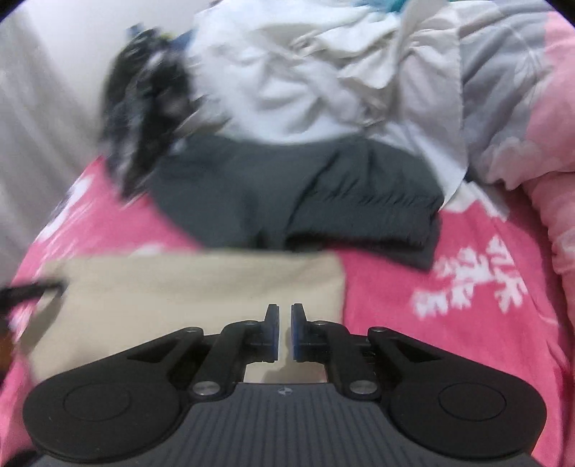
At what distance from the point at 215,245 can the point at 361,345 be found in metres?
0.20

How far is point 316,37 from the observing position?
0.859 ft

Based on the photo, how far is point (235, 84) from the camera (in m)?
0.30

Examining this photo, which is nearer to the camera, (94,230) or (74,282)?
(74,282)

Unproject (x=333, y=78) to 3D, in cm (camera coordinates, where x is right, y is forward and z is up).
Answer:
(5.5, 27.8, 20.7)

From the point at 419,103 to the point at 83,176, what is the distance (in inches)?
28.31

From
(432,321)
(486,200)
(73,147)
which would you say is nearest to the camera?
(432,321)

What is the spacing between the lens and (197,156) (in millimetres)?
335

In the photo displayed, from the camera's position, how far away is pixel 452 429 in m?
0.04

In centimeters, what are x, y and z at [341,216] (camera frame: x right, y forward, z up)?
(4.6, 22.8, 2.6)

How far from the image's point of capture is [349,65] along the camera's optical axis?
27.0 centimetres

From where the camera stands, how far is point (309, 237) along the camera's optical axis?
0.764ft

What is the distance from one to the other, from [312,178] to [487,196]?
7.73 inches

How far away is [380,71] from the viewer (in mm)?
258

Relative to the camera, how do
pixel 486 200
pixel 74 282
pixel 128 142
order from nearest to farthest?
pixel 486 200 → pixel 74 282 → pixel 128 142

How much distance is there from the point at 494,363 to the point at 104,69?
67.66 inches

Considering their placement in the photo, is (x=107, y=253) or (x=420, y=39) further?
(x=107, y=253)

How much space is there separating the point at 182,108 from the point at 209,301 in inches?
11.77

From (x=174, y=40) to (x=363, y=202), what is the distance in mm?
364

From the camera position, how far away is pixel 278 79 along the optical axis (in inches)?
11.64

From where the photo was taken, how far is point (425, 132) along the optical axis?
26.0 centimetres

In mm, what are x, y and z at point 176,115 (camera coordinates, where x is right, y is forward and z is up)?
(-172, 350, 203)

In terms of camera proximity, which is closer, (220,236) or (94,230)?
(220,236)
